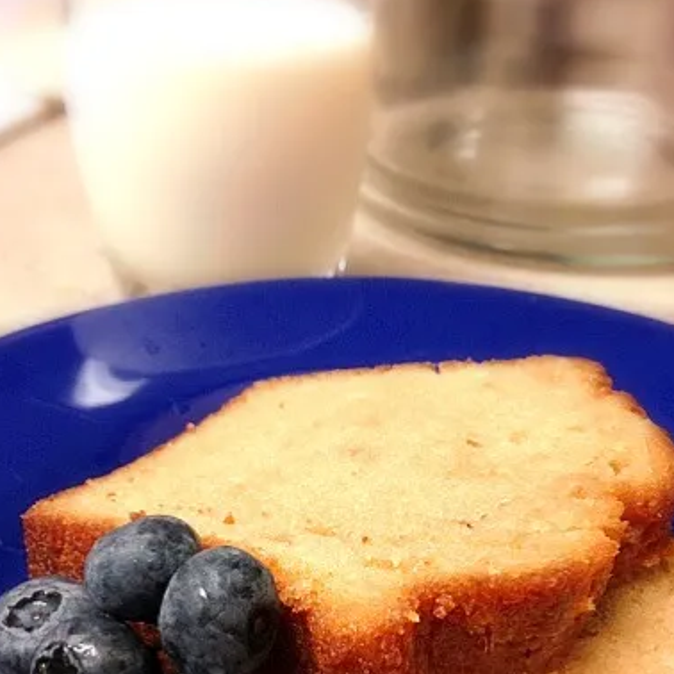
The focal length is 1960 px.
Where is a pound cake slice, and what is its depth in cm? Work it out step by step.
Position in the image: (405, 517)
Edges: (25, 534), (673, 512)
Size in pixels = sqrt((673 - 25)**2 + (534 - 512)**2) = 648 px
Actual size ~ 9.3 cm
Distance = focal length * actual size / size in pixels = 1960 * 9.3 / 648 = 28.1 cm
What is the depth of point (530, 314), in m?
0.34
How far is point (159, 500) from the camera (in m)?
0.29
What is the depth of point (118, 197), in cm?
36.9
